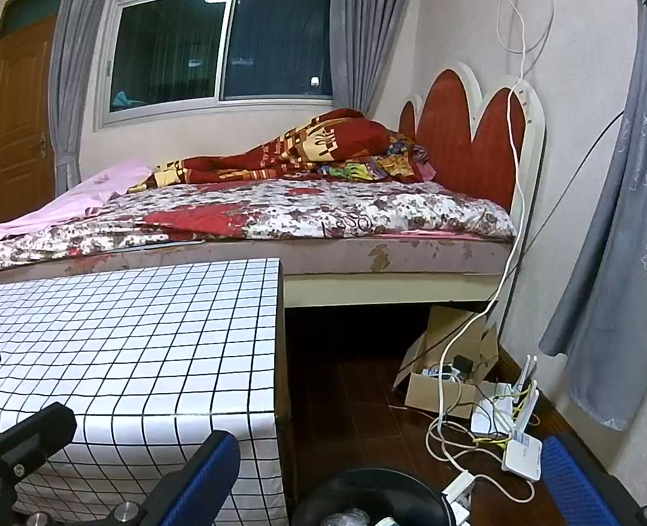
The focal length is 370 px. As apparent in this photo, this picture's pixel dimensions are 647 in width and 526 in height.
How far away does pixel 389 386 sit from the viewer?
3.555ft

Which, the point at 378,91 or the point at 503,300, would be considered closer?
the point at 503,300

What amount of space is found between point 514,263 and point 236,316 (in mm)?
867

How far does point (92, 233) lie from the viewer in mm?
886

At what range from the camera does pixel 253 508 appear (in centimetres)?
44.5

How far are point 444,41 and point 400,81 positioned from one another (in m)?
0.549

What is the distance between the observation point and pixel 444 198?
104.2 centimetres

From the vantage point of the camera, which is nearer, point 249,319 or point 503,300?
point 249,319

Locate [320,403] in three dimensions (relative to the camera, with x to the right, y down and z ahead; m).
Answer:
(-0.016, 0.404, 1.018)

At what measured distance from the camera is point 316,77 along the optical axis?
2.208m

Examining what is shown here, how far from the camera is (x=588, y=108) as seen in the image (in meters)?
0.732

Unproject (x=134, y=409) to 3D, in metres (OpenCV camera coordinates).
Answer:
(-0.242, 0.165, 0.389)

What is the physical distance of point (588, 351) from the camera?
0.559 m

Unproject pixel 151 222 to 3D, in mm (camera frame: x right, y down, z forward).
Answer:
(-462, -123, 910)

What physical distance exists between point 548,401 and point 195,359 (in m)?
0.959

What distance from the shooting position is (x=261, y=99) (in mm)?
2204

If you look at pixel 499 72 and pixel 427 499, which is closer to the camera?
pixel 427 499

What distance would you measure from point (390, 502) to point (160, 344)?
18.71 inches

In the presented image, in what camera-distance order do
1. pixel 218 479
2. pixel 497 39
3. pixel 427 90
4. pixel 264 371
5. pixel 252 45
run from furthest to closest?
pixel 252 45 → pixel 427 90 → pixel 497 39 → pixel 264 371 → pixel 218 479

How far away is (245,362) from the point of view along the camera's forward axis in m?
0.483

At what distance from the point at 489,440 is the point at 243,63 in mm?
2408

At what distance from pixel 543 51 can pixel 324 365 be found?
128.5cm

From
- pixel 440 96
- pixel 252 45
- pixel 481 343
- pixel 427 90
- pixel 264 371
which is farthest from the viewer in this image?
pixel 252 45
